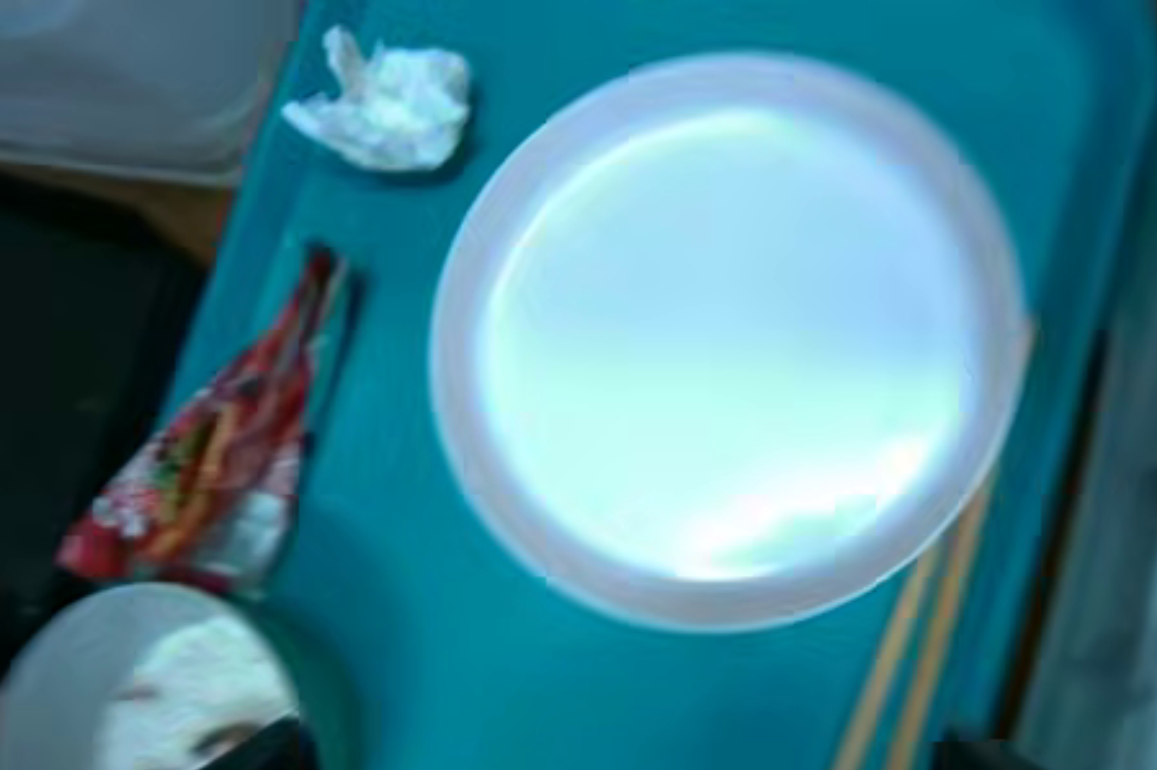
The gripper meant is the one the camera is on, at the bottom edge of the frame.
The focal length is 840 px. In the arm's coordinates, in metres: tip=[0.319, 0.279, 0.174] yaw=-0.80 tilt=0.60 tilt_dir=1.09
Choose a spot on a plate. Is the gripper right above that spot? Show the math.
Plate: pixel (725, 336)
Spot straight below the gripper: (744, 642)
Gap right in the picture ≈ -0.005 m
Gap up in the picture ≈ 0.102 m
Picture right, in the arm's axes = (cos(yaw), sin(yaw)) = (cos(-0.80), sin(-0.80)) = (0.697, -0.717)
Picture up, in the arm's axes = (-sin(yaw), cos(yaw)) = (0.717, 0.697)
Move = gap right × picture right + gap up × picture up = -0.005 × (0.697, -0.717) + 0.102 × (0.717, 0.697) = (0.070, 0.075) m
New position = tip + move = (0.319, 0.279) + (0.070, 0.075) = (0.389, 0.354) m
Distance to move = √(0.070² + 0.075²) = 0.103 m
Lined up (within 0.02 m)? 0.103 ≥ 0.02, so no
